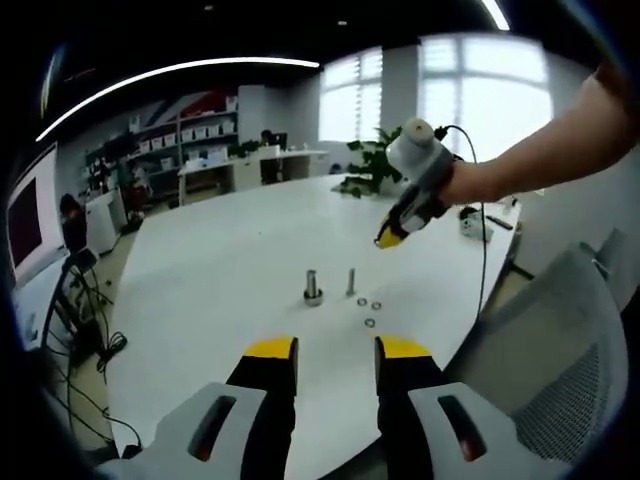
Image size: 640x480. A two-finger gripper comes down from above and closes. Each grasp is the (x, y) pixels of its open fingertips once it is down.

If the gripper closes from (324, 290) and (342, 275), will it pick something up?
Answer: No

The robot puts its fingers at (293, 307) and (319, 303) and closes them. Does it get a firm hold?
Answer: No

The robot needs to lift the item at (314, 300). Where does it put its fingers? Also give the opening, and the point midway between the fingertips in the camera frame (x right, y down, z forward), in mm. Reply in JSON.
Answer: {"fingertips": [[299, 287], [323, 285]], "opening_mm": 43, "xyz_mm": [-38, 75, 369]}

